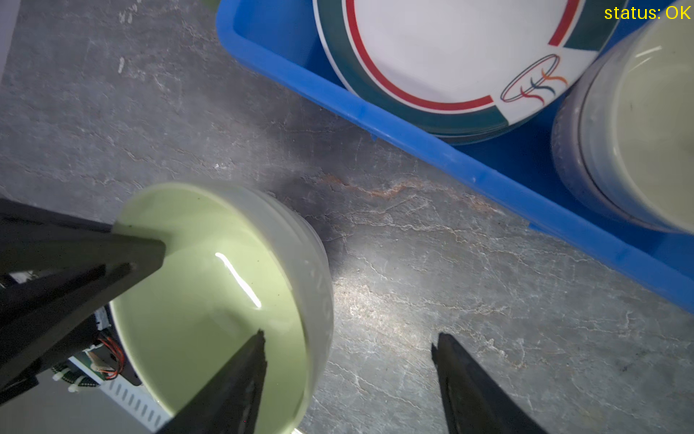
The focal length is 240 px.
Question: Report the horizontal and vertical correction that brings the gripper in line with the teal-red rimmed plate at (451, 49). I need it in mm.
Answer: right by 76 millimetres; up by 105 millimetres

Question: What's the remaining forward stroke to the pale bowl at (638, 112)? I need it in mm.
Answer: 55 millimetres

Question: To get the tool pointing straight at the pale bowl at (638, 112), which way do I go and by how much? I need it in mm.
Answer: right by 134 millimetres; up by 74 millimetres

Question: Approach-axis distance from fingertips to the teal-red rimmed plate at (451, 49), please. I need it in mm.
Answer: 147 millimetres

